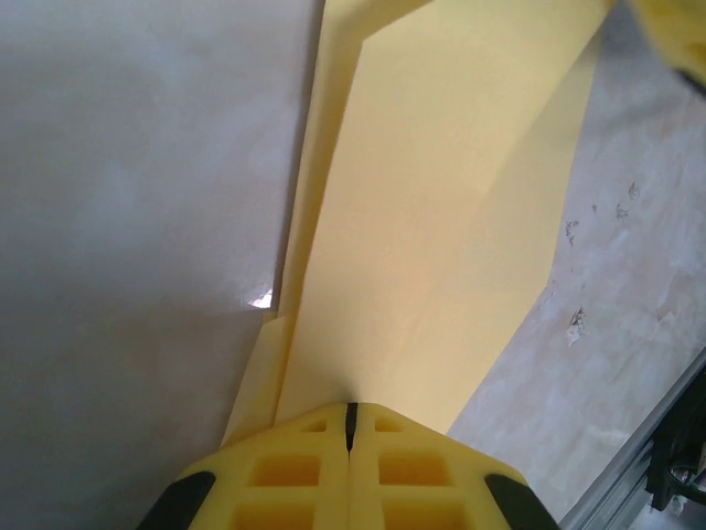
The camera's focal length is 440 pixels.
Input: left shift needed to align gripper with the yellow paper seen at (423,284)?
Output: Nope
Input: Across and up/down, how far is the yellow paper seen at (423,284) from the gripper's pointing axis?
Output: Right: 1.6 cm, up: 2.6 cm
